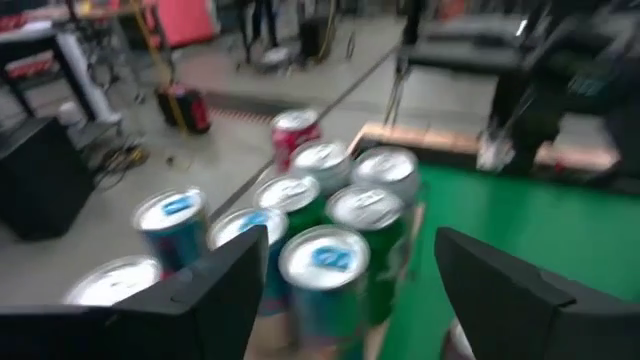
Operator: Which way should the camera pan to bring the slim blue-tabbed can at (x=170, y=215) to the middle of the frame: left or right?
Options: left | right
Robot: left
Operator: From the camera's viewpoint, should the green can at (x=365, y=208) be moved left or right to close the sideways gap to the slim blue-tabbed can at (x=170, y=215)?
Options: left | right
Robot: left
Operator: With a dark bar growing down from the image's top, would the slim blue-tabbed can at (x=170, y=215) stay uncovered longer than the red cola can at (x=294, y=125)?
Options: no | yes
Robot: yes
